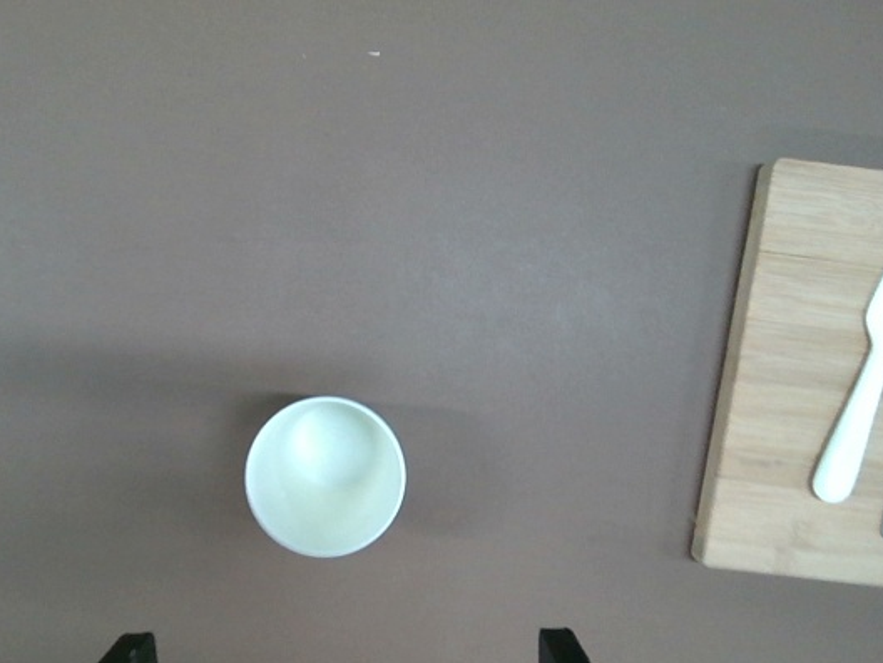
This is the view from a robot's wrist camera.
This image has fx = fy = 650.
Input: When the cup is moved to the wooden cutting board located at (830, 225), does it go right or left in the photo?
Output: right
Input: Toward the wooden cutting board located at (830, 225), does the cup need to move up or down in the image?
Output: up
